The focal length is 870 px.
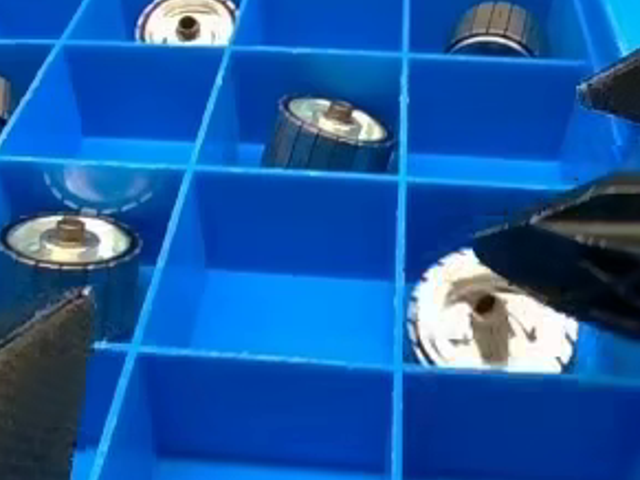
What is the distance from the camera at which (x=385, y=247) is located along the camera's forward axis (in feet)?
0.747

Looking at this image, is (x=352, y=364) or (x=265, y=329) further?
(x=265, y=329)

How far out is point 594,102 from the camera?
0.199m

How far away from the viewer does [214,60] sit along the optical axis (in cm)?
26.2

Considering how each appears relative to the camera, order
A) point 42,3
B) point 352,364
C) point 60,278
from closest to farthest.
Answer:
point 352,364
point 60,278
point 42,3

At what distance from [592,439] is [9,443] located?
0.432 feet

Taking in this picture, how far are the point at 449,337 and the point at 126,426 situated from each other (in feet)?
0.237

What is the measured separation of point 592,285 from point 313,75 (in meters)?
0.141

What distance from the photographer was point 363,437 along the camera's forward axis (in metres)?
0.185

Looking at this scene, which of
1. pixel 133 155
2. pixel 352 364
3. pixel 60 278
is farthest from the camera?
pixel 133 155

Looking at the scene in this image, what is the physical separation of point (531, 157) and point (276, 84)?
0.268 feet

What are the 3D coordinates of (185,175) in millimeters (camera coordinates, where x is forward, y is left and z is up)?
(216, 33, 16)

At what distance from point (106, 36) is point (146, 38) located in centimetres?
2.0

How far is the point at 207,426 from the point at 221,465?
11mm

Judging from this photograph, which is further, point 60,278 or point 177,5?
point 177,5

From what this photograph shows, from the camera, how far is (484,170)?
10.55 inches

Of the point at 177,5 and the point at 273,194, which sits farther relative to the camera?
the point at 177,5

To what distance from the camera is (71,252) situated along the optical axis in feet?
0.685

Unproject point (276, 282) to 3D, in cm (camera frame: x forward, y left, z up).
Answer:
(23.5, 1.1, -1.1)

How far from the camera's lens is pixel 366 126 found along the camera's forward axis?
0.250m

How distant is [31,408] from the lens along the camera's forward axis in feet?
0.275

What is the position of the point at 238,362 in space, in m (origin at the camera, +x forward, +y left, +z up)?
(0.173, 0.016, -0.024)

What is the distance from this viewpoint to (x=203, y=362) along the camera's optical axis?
175 millimetres
